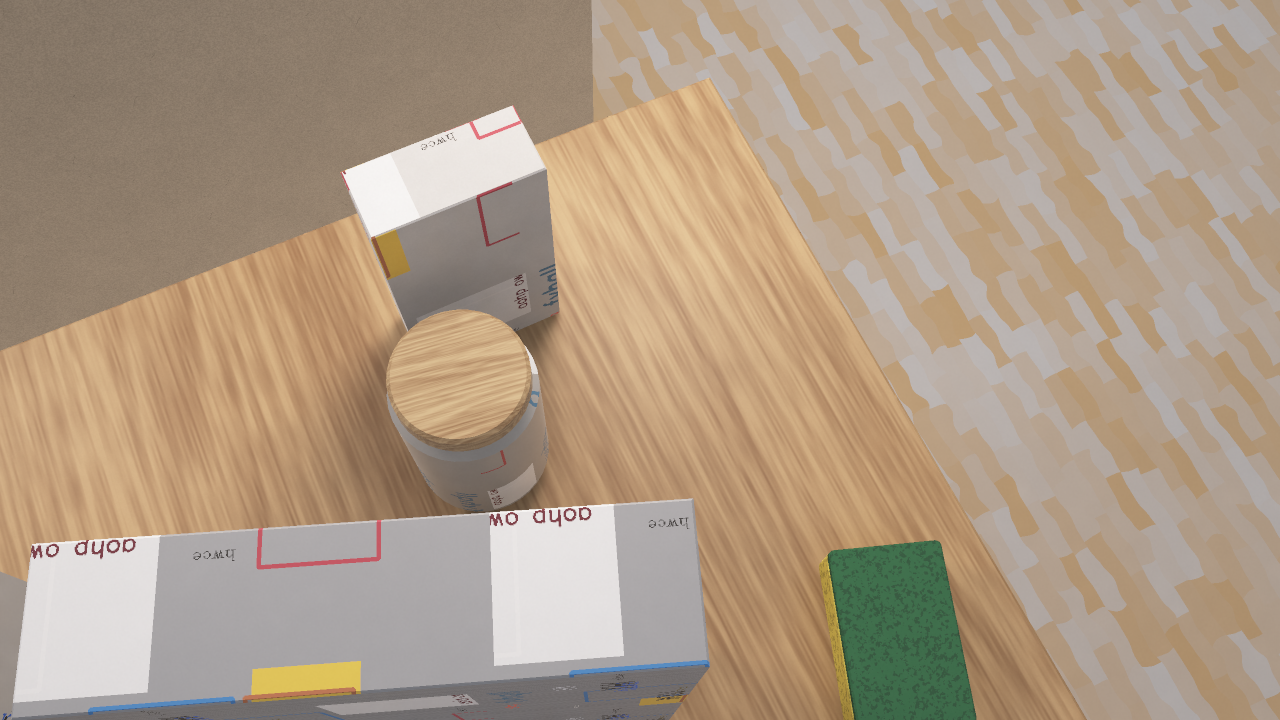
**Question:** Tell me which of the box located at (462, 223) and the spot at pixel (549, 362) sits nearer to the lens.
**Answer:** The box located at (462, 223)

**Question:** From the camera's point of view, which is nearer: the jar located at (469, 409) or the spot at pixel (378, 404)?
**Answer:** The jar located at (469, 409)

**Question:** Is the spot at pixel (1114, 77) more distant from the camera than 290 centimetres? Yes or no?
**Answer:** No

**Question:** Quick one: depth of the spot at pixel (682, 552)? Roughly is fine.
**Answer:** 35 centimetres

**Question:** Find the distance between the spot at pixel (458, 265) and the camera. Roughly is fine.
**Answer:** 56 centimetres

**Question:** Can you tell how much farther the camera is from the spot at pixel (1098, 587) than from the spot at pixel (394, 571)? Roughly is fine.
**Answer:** 89 centimetres

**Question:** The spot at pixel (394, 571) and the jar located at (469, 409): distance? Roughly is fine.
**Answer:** 18 centimetres

